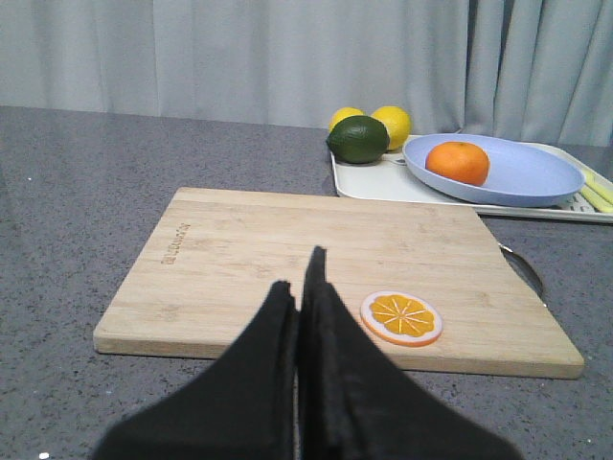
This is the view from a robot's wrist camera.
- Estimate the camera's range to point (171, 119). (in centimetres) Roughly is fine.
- roughly 81 cm
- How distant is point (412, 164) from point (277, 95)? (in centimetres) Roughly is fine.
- roughly 31 cm
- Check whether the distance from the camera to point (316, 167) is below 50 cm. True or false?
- false
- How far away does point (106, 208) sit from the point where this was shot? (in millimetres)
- roughly 501 mm
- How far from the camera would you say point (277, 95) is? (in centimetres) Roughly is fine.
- roughly 80 cm
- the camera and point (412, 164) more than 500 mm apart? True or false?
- true
